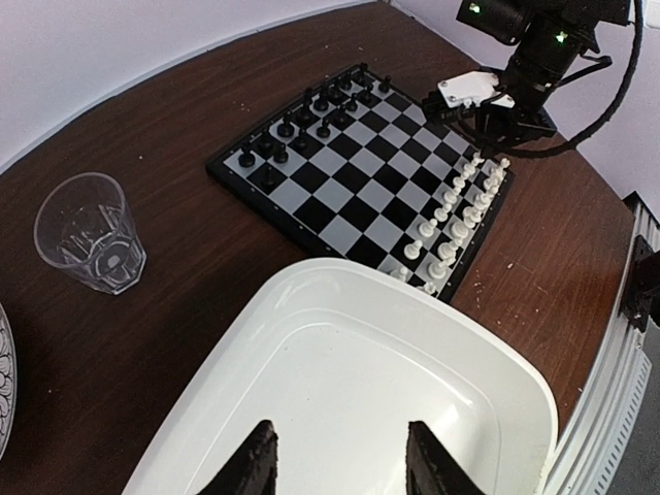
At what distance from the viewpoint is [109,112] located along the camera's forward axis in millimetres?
357

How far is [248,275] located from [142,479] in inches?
7.78

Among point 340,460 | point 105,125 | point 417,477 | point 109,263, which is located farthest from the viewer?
point 105,125

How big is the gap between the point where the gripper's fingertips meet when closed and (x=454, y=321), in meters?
0.181

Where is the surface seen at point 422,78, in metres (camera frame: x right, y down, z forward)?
(0.135, -0.291, 0.503)

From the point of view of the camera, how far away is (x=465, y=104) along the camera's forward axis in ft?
1.015

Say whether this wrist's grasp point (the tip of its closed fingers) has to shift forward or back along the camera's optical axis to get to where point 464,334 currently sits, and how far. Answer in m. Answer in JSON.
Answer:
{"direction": "forward", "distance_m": 0.164}

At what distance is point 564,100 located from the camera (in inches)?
21.14

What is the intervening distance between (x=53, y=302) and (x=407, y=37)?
685 millimetres

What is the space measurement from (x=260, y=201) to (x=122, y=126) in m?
0.221

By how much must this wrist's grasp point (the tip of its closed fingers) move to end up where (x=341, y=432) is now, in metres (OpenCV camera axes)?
(0.001, 0.096, 0.177)

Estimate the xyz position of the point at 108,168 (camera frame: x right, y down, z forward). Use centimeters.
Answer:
(-26.2, -10.2, 32.7)

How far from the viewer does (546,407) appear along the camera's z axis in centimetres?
23.7

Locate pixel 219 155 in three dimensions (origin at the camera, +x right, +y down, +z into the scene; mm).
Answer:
(-127, -109, 342)

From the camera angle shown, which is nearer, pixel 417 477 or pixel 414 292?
pixel 417 477

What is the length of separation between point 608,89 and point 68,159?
865mm

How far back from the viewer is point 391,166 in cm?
38.1

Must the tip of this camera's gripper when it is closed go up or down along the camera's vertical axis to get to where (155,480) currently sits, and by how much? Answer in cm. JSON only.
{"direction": "down", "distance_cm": 9.4}

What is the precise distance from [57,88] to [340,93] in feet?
1.235

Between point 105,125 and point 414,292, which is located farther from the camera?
point 105,125

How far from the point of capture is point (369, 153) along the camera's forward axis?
0.384 m

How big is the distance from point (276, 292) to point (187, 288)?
0.113 meters

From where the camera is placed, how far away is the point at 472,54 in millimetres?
630

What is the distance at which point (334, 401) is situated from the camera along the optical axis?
28.0 cm

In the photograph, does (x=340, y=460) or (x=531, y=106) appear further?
(x=531, y=106)

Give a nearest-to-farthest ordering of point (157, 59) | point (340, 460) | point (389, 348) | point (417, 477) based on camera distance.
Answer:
point (417, 477)
point (340, 460)
point (389, 348)
point (157, 59)

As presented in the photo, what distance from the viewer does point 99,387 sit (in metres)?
0.242
